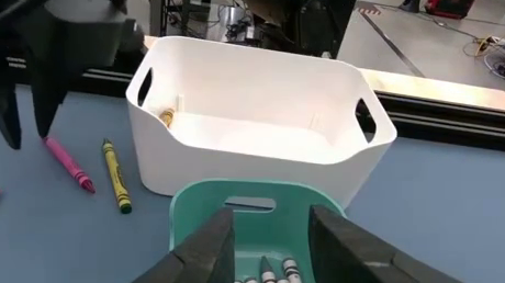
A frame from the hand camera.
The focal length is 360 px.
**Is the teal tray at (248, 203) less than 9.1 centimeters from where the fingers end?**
No

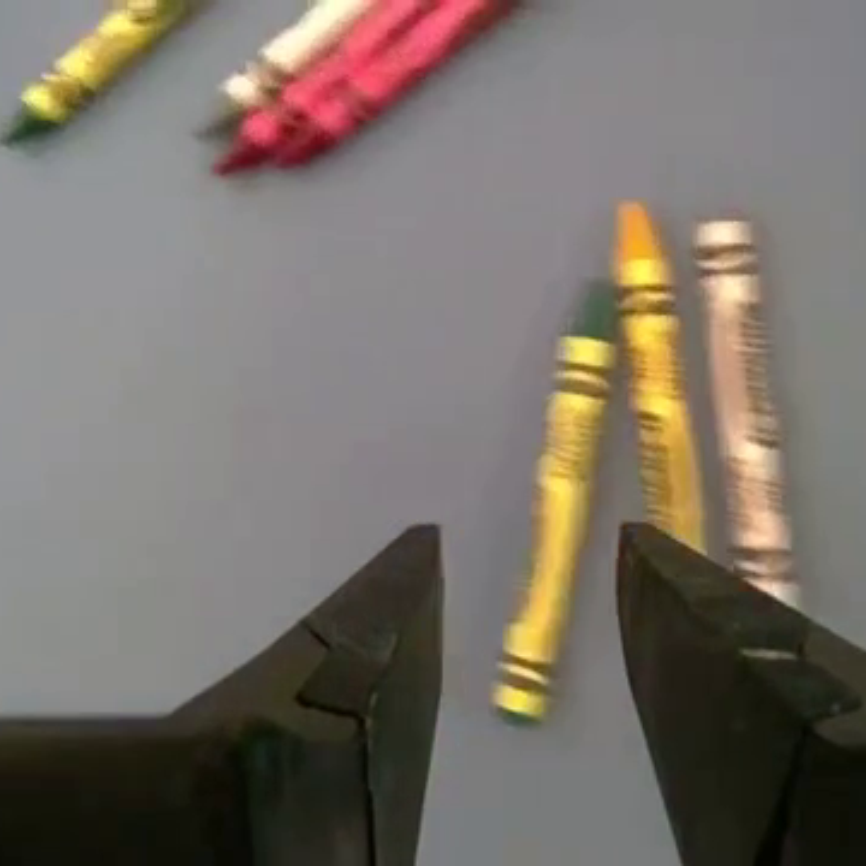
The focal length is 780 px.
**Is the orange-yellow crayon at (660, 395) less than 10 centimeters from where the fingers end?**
Yes

